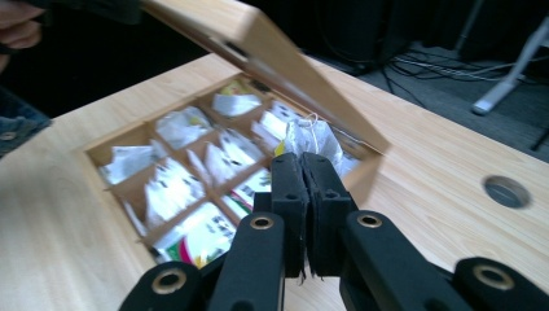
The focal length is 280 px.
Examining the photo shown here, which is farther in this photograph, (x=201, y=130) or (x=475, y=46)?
(x=475, y=46)

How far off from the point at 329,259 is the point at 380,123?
0.382 m

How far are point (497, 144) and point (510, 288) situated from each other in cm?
43.3

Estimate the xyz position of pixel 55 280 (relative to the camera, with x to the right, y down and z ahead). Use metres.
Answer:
(-0.213, 0.122, 0.272)

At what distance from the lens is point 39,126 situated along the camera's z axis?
0.955 feet

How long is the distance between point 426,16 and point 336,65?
0.767 metres

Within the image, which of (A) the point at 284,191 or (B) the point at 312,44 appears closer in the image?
(A) the point at 284,191

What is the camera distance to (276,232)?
0.215ft

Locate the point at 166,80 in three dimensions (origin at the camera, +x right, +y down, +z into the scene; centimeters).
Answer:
(-20.0, -13.8, 52.2)

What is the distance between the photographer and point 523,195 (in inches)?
12.95

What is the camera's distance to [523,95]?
159.8cm

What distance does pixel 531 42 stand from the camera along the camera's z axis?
1.448 m

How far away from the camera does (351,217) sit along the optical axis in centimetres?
7.1

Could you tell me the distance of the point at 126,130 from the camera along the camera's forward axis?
0.312 meters

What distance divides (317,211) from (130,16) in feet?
0.805

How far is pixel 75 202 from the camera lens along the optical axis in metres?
0.335

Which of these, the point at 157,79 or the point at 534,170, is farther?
the point at 157,79

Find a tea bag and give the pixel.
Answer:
(311, 139)
